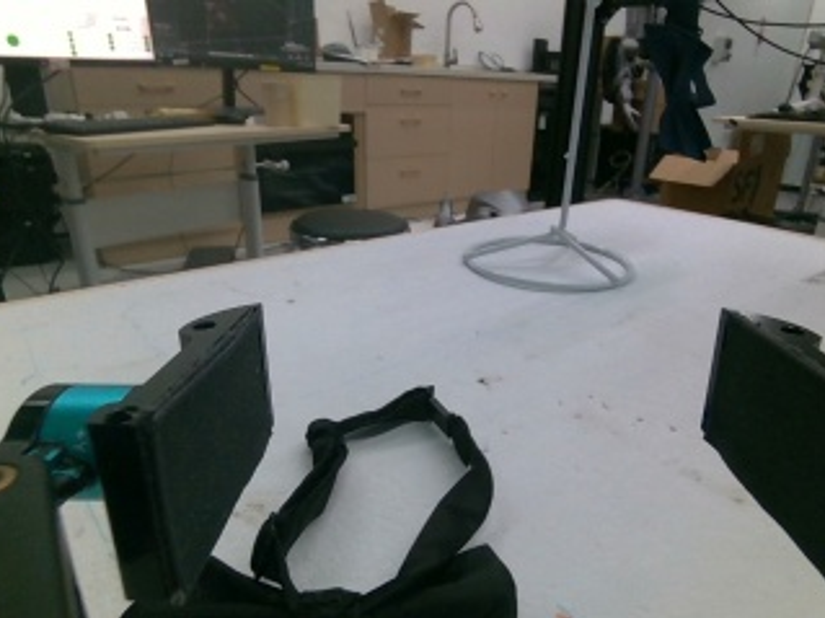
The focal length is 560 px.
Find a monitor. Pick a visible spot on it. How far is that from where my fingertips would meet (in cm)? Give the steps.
Where the fingertips would meet: at (479, 347), depth ≈ 11.4 cm
Monitor: at (215, 32), depth ≈ 172.4 cm
Forward = object depth − fingertip depth = 172.4 − 11.4 = 161.0 cm
Right of the fingertips ≈ -67.8 cm
Down from the fingertips ≈ -86.7 cm
Straight-line distance = √(forward² + right² + down²) = √(161.0² + (-67.8)² + (-86.7)²) = 195.0 cm
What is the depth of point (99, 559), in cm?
16.9
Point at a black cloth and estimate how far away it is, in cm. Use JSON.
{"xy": [453, 585], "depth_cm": 14.6}
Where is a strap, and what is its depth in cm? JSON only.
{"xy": [456, 518], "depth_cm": 17.2}
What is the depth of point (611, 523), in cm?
19.2
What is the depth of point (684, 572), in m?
0.17
